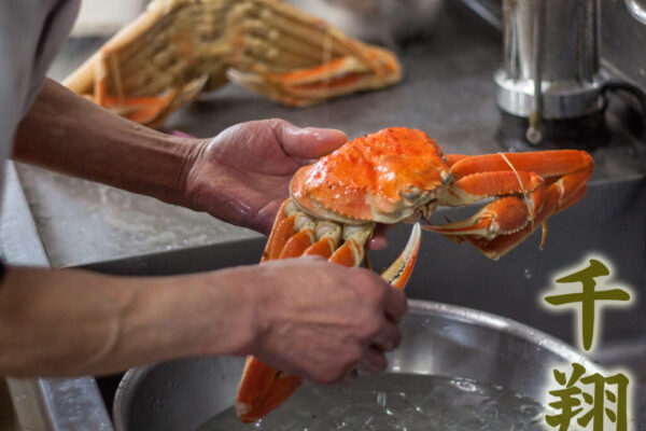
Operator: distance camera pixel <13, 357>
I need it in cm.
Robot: Close to 83 centimetres.
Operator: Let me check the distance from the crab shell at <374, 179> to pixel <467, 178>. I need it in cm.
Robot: I get 7 centimetres.
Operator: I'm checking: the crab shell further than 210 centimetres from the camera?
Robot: No.
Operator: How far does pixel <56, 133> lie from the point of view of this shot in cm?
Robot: I'd say 110 centimetres.
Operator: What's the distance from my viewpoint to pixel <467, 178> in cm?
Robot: Estimated at 103 centimetres.
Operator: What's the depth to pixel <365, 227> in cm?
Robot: 104 centimetres from the camera.
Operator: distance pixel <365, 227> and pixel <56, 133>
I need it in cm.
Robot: About 26 centimetres, straight-line.
